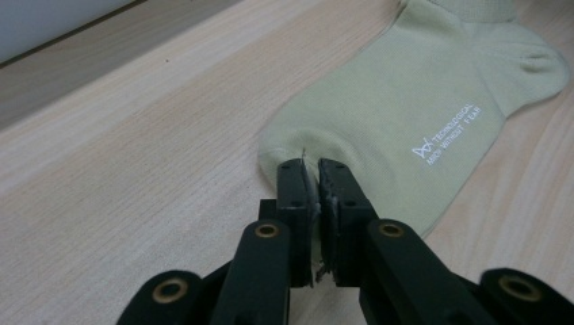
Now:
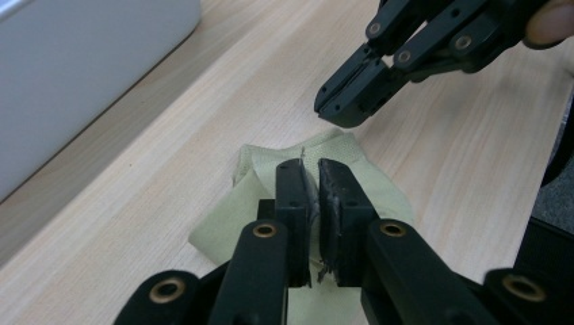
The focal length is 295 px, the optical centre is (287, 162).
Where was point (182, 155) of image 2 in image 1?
[231, 63]
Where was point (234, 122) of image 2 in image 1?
[298, 43]
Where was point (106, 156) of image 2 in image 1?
[138, 46]
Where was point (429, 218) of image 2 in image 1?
[522, 191]
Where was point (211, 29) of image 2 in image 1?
out of view
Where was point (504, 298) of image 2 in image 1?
on the gripper
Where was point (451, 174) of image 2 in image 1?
[547, 148]
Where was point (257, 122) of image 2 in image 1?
[325, 48]
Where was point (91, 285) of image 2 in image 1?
[95, 185]
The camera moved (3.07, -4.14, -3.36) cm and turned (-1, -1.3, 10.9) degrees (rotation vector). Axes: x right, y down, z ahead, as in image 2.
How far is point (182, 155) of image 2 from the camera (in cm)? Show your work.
Match in image 1: (231, 63)
Lens distortion: small
With the camera's turn undone = (231, 63) rotated by (1, 1.3, -10.9) degrees = (219, 70)
Disparity in y = 70 - 155 = -85 px
Pixels from centre = 70 - 162 = -92 px
Depth = (focal length * move down - pixels from centre * move ahead) / disparity = (295 * (-4.14) - (-92) * (-3.36)) / (-85) = (-1221.3 - 309.12) / (-85) = -1530.42 / (-85) = 18.0 cm
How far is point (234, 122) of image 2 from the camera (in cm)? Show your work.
Match in image 1: (298, 43)
Lens distortion: small
With the camera's turn undone = (298, 43) rotated by (1, 1.3, -10.9) degrees = (281, 36)
Disparity in y = 36 - 122 = -86 px
Pixels from centre = 36 - 162 = -126 px
Depth = (focal length * move down - pixels from centre * move ahead) / disparity = (295 * (-4.14) - (-126) * (-3.36)) / (-86) = (-1221.3 - 423.36) / (-86) = -1644.66 / (-86) = 19.1 cm
